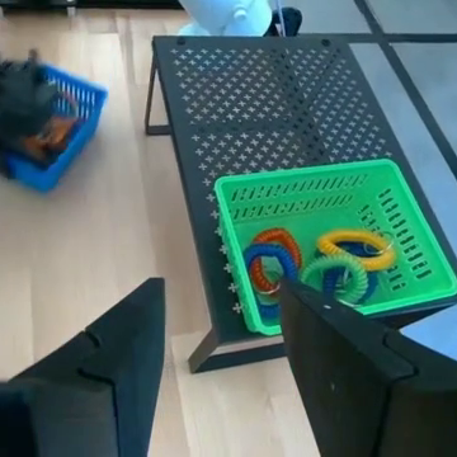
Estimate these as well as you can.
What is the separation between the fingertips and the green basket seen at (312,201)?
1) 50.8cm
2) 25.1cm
2
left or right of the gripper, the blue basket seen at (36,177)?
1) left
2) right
1
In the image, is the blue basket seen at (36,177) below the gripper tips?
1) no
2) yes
1
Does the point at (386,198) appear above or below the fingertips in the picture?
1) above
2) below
1
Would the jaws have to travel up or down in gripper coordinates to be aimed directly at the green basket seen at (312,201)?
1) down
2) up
1
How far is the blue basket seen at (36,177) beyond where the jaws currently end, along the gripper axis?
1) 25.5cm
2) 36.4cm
2
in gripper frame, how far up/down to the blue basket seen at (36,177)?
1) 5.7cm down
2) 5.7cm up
1
